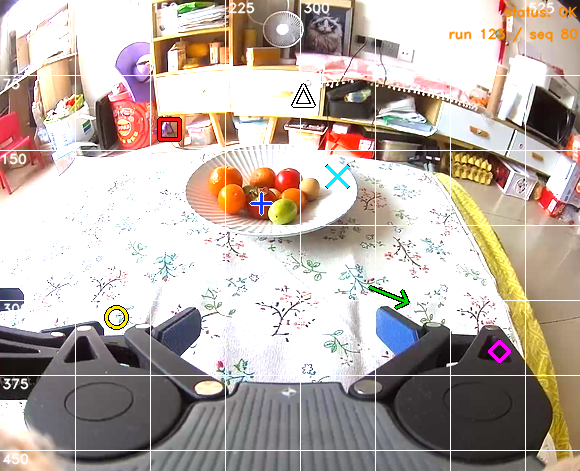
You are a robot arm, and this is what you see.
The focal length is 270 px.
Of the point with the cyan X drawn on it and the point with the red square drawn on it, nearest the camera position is the point with the cyan X drawn on it.
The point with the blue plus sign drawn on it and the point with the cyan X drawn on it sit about 12.1 cm from each other.
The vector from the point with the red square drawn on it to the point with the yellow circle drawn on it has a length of 128.1 cm.
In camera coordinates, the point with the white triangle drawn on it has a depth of 101.2 cm.
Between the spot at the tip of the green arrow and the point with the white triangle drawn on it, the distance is 103.7 cm.
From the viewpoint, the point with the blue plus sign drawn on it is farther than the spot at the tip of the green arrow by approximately 4.8 cm.
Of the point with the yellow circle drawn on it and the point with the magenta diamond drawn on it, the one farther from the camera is the point with the yellow circle drawn on it.
